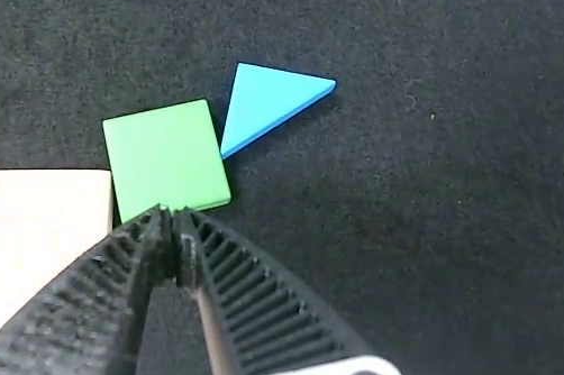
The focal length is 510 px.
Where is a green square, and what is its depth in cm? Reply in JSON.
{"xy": [165, 158], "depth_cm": 16.6}
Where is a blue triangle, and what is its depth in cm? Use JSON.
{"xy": [267, 94], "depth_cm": 17.4}
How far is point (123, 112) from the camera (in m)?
0.180
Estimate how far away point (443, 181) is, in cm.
17.4
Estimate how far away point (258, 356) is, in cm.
8.5
